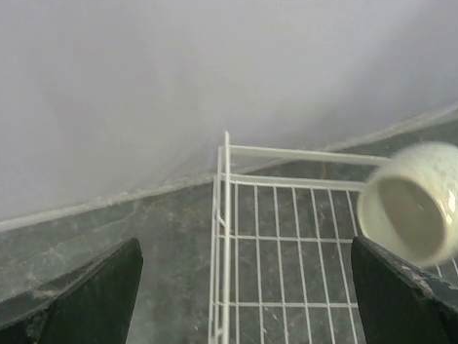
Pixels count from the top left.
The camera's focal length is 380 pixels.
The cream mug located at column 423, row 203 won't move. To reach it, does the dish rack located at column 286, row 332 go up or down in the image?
Up
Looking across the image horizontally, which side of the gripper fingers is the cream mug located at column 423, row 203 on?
Right
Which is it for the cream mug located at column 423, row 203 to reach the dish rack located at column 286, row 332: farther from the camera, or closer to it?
Farther
